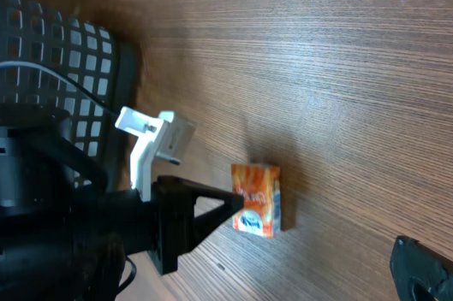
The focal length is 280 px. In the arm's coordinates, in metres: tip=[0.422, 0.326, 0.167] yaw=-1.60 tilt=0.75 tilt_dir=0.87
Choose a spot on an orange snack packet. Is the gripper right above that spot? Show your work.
Orange snack packet: at (255, 178)
Where the gripper would land: (379, 189)
Gap right in the picture ≈ -0.115 m
Gap up in the picture ≈ 0.004 m
Picture right, in the arm's axes = (cos(yaw), sin(yaw)) = (cos(-1.60), sin(-1.60)) = (-0.029, -1.000)
Picture up, in the arm's axes = (-sin(yaw), cos(yaw)) = (1.000, -0.029)
Move = gap right × picture right + gap up × picture up = -0.115 × (-0.029, -1.000) + 0.004 × (1.000, -0.029) = (0.007, 0.115) m
Goal = tip + move = (0.422, 0.326) + (0.007, 0.115) = (0.429, 0.441) m
Distance to move = √(0.007² + 0.115²) = 0.115 m
Lined up (within 0.02 m)? 0.115 ≥ 0.02, so no
